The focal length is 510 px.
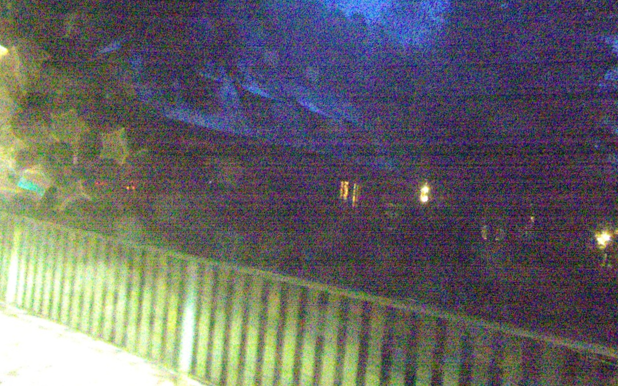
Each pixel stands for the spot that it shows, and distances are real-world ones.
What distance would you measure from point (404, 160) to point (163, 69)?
13803 mm

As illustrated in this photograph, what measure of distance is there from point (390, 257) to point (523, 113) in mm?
7597

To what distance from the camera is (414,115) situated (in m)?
24.3

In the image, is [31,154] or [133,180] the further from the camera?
[133,180]

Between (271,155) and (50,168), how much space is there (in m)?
4.92

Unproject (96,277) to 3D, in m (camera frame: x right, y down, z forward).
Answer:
(-4.49, 1.73, 10.89)

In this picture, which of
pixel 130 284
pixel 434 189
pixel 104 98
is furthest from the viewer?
pixel 434 189

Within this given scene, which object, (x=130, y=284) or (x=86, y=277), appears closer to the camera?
(x=86, y=277)

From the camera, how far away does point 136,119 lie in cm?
1009

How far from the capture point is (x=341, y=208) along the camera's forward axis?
53.0 feet

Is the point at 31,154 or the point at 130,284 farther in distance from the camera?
the point at 130,284

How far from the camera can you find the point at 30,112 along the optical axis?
13266mm

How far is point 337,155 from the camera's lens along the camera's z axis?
626 inches

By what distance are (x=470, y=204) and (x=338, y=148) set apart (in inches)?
459

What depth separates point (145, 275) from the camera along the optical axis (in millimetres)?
12844

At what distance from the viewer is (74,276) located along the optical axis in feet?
36.3

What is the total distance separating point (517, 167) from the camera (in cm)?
879

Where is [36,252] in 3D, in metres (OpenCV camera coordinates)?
(-2.55, 0.54, 4.83)

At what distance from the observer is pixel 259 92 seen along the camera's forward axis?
81.6ft

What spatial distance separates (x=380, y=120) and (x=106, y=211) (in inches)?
543

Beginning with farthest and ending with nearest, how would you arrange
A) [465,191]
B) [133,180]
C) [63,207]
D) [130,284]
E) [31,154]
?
[465,191] → [133,180] → [130,284] → [31,154] → [63,207]

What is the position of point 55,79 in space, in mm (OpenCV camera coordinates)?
(-4974, -2137, 10230)

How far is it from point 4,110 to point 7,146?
2441 millimetres
